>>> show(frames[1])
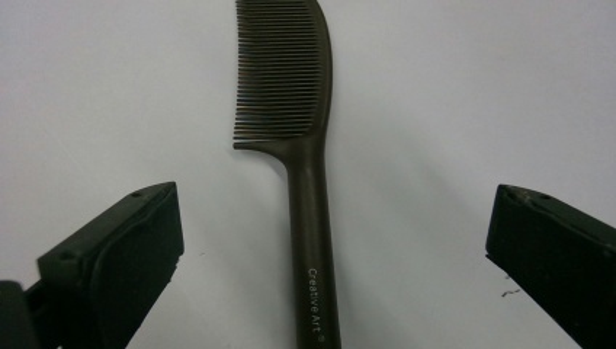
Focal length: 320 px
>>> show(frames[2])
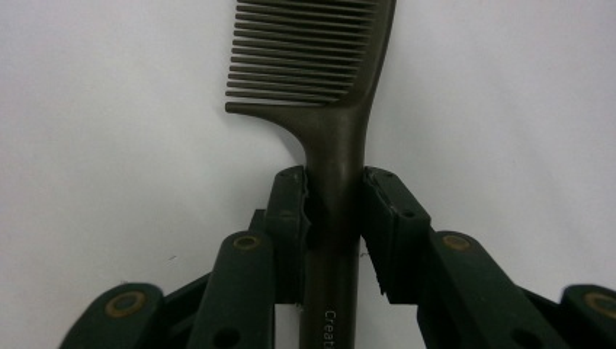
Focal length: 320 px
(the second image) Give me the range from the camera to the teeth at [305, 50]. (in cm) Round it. around 9 centimeters
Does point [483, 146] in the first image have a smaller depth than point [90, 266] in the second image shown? no
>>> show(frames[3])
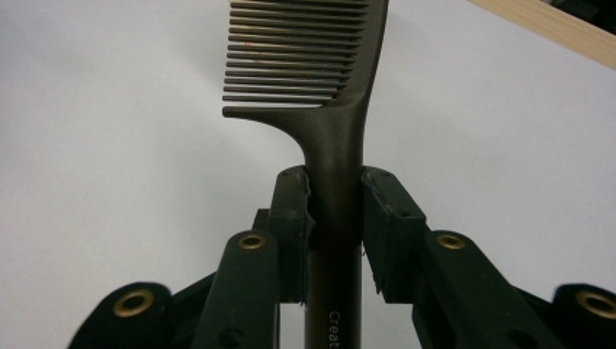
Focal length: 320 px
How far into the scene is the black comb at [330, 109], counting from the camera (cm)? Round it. around 9 centimeters
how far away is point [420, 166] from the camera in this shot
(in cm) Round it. around 21 centimeters
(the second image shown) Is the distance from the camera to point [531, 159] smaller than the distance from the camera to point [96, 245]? no
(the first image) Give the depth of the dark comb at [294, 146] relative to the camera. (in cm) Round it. around 15 centimeters
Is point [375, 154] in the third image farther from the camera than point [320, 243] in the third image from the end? yes
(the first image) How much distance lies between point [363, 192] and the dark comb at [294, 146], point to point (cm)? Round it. around 4 centimeters
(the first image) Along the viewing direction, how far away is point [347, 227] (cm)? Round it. around 16 centimeters
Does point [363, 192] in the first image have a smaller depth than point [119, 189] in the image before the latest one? no
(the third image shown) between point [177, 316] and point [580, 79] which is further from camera point [580, 79]
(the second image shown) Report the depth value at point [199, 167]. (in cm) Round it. around 10 centimeters
